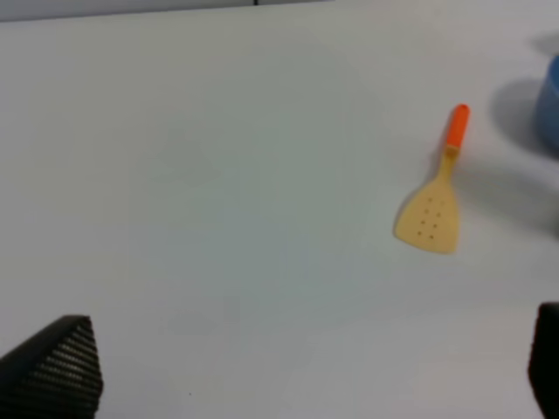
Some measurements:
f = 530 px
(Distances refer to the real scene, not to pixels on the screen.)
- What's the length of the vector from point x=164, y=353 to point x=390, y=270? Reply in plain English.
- A string stretched from point x=164, y=353 to point x=390, y=270 would measure 16.3 centimetres.
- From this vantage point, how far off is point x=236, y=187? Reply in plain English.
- The estimated depth of point x=236, y=187 from the camera is 43.5 centimetres.
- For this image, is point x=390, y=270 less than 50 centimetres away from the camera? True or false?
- true
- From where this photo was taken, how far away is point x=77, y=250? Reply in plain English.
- From the look of it, point x=77, y=250 is 40.3 centimetres from the camera.
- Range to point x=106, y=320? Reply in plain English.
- Along the camera's viewing axis, point x=106, y=320 is 36.1 centimetres out.
